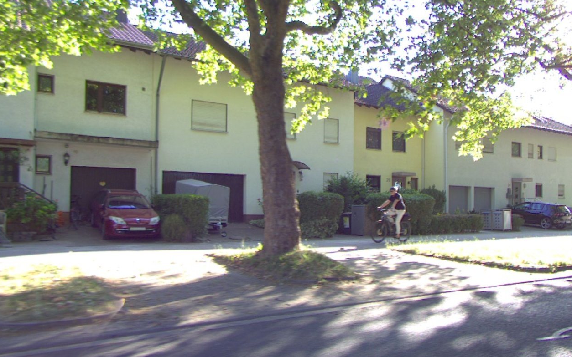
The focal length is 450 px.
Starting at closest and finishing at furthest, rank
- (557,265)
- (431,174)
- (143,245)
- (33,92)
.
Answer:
(557,265)
(143,245)
(33,92)
(431,174)

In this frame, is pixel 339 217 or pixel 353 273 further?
pixel 339 217

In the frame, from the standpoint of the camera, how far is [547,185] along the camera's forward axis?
113ft

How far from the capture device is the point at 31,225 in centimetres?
1377

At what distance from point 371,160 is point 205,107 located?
11167mm

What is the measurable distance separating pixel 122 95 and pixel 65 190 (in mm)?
4240

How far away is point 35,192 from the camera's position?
13.5 m

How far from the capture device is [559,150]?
35655mm

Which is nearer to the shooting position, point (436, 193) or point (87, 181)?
point (87, 181)

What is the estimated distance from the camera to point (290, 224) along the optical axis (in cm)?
866

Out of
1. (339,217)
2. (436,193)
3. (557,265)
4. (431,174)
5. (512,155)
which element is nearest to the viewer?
(557,265)

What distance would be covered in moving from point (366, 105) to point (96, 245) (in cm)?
1890

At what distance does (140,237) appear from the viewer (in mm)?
14292

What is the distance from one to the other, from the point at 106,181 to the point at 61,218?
2.24 metres

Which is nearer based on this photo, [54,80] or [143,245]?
[143,245]

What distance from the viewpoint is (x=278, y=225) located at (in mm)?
8623

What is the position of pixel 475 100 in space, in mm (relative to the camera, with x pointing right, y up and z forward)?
(8229, 3229, 19890)

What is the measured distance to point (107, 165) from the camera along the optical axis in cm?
1803

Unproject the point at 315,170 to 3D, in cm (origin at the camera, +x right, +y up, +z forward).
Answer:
(151, 37, 2320)

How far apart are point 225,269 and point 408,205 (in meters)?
9.42

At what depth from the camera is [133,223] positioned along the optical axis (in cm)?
1383

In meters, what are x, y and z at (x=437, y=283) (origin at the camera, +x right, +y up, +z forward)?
(2.62, -1.74, 7.78)

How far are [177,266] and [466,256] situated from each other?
280 inches
